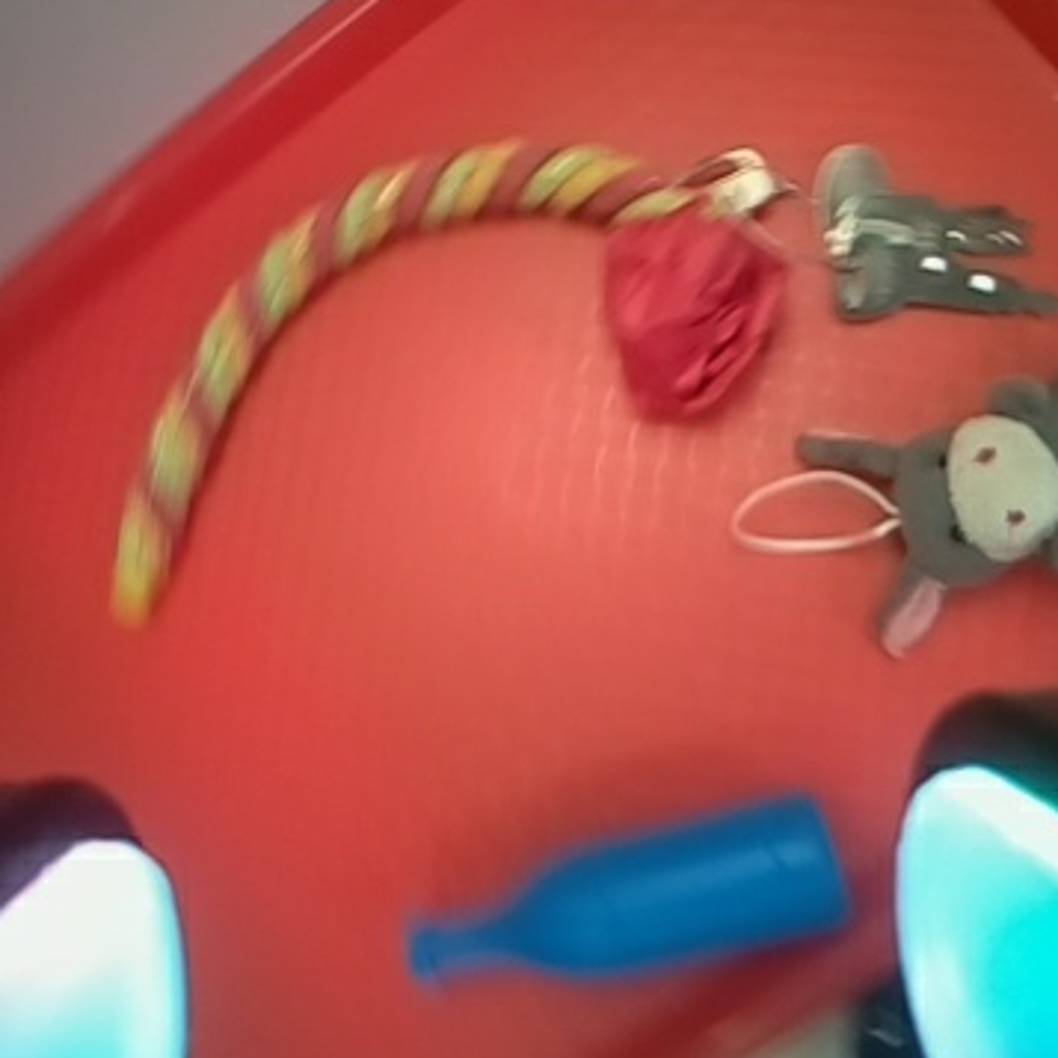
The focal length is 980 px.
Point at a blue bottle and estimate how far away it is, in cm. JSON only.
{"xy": [641, 896], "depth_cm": 23.1}
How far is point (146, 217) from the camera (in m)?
0.299
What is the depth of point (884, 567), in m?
0.256
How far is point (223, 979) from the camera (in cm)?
27.2
